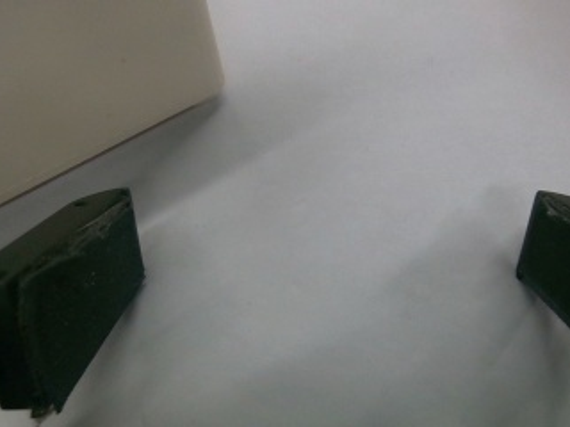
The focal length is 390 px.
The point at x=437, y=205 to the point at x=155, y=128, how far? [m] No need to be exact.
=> 0.07 m
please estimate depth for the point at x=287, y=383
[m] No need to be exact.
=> 0.08 m
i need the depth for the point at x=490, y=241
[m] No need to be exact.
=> 0.09 m
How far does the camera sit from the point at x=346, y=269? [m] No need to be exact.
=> 0.09 m
